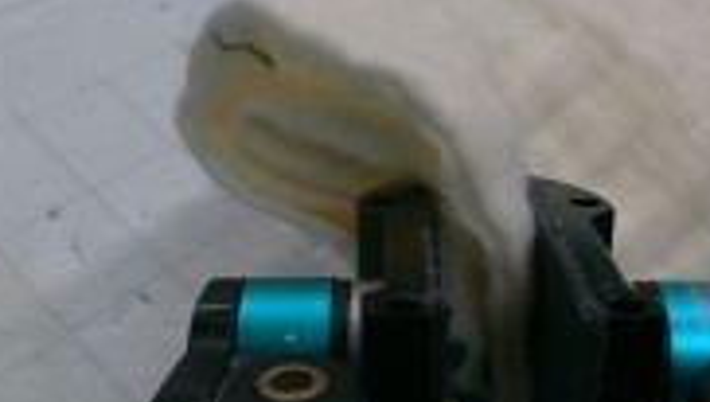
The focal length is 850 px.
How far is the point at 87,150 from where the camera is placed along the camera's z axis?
166 mm

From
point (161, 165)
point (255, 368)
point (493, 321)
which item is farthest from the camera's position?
point (161, 165)

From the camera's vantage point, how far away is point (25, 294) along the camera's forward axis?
0.469ft

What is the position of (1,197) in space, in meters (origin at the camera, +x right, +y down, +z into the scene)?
(-0.064, -0.001, 0.156)

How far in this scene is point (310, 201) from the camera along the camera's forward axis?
120 millimetres

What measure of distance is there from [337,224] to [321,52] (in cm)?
2.8

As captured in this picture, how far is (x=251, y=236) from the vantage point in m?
0.16

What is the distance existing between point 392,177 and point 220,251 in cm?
5.5

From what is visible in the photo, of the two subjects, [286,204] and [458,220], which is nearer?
[458,220]

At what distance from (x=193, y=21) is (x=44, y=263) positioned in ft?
0.24

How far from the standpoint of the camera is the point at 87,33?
0.19 m

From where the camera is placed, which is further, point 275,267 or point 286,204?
point 275,267

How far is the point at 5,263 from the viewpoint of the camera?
5.77 inches

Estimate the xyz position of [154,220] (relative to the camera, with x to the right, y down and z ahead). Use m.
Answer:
(-0.037, 0.004, 0.157)

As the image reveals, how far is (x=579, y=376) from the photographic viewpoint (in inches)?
3.05

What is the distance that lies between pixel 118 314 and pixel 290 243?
33mm

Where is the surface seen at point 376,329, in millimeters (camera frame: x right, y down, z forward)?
(2, 12, 77)

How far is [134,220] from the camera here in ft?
0.51

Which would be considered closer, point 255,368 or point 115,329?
point 255,368

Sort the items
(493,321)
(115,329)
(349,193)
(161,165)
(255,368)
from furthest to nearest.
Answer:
(161,165), (115,329), (349,193), (493,321), (255,368)

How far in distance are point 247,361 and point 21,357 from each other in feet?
0.25

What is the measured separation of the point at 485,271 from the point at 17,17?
0.454 feet

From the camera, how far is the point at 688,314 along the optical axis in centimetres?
7.7
